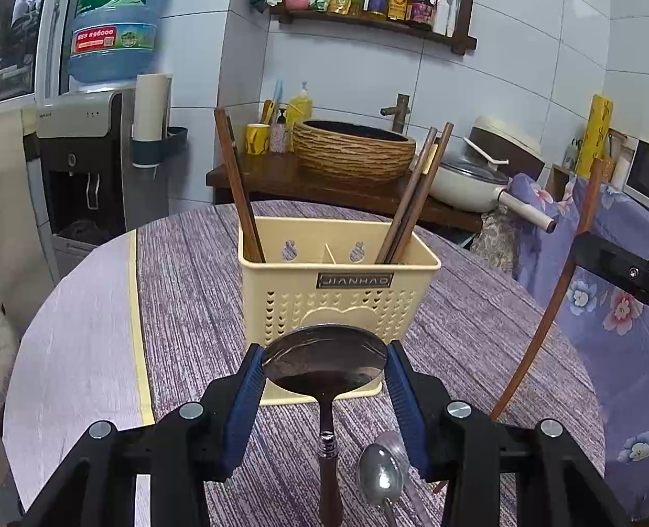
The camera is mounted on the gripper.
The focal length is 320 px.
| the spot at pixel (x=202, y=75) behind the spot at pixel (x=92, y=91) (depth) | 184 millimetres |
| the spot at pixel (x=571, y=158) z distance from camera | 1024 millimetres |
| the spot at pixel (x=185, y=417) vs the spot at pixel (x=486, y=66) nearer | the spot at pixel (x=185, y=417) |
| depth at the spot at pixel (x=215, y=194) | 934 millimetres |
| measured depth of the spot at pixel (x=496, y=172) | 826 millimetres |
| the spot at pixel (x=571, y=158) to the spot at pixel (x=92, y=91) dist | 1705 millimetres |
